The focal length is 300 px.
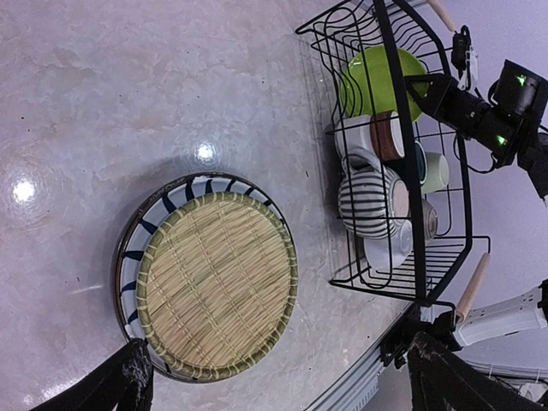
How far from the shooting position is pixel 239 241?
0.949 ft

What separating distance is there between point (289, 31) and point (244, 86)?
5.87 inches

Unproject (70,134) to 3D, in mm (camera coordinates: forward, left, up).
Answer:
(212, 174, 61)

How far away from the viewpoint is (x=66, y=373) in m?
0.19

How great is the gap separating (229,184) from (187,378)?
187mm

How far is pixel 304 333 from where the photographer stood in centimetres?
39.5

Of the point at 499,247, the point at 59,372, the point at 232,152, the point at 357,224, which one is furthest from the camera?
the point at 499,247

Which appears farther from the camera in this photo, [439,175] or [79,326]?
[439,175]

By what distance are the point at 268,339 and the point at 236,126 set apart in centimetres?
23.7

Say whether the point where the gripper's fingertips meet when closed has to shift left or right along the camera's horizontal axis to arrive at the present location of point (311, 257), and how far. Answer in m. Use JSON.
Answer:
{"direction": "right", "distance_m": 0.048}

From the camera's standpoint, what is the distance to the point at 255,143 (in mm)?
351

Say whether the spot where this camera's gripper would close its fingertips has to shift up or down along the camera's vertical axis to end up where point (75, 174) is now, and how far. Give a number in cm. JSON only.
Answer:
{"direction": "up", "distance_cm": 7.8}

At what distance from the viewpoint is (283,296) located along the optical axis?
0.32 meters

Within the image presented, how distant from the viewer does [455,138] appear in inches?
20.57

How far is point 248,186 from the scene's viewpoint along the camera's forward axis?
30.1 cm

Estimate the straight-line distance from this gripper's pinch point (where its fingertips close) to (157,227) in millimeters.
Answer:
164

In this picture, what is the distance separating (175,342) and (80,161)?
0.17m

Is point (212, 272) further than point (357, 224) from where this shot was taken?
No

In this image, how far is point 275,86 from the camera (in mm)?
378

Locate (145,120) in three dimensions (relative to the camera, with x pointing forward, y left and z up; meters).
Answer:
(0.261, 0.122, 0.081)

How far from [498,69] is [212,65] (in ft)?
2.06

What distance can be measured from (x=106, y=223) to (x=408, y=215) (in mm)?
372

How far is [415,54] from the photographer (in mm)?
565

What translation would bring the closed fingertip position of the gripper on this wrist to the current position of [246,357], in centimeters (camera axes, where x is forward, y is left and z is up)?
(18.4, 3.0, -10.1)

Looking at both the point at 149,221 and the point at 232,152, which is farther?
the point at 232,152

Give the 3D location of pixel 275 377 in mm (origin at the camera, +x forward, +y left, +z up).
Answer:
(355, 0, -224)

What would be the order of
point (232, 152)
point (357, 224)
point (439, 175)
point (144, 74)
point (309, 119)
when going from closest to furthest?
point (144, 74) < point (232, 152) < point (357, 224) < point (309, 119) < point (439, 175)
